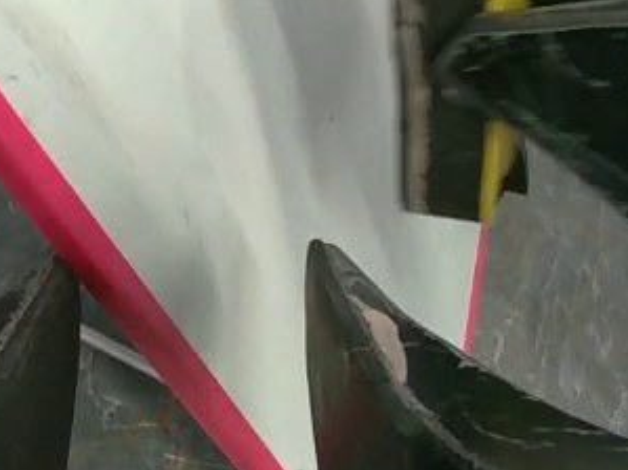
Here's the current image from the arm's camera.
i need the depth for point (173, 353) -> 0.151m
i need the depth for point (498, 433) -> 0.079m
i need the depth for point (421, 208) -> 0.180m
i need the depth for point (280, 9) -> 0.192m
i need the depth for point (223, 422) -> 0.167m
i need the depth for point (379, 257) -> 0.243m
